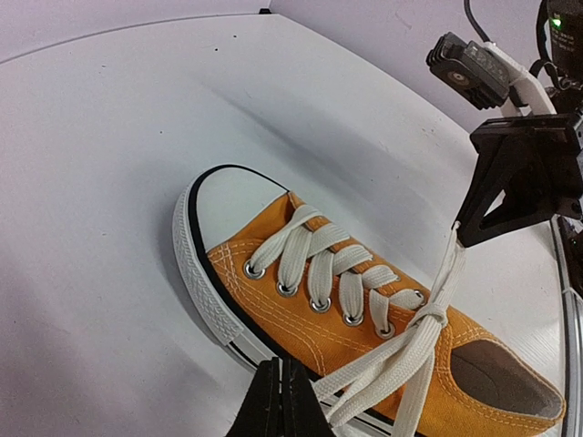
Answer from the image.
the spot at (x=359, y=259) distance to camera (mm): 143
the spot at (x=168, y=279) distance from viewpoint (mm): 162
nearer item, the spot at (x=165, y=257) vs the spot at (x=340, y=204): spot at (x=165, y=257)
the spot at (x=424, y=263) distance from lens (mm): 238
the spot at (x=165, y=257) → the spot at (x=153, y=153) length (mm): 91
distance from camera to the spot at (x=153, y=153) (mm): 218
